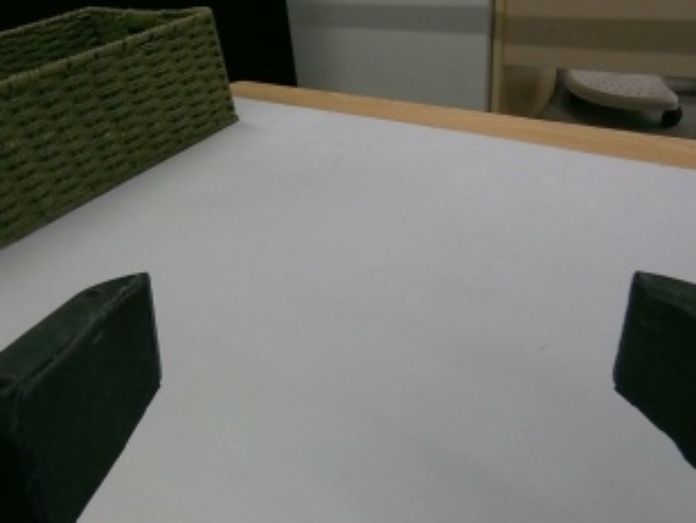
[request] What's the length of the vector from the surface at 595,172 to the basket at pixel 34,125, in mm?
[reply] Roughly 457 mm
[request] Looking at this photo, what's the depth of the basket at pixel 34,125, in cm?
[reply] Roughly 40.3 cm
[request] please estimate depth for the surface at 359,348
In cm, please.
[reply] Roughly 27.2 cm
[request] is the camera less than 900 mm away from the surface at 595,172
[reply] Yes
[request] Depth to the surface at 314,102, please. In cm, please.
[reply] Roughly 64.1 cm
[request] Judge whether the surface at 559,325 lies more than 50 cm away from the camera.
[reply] No
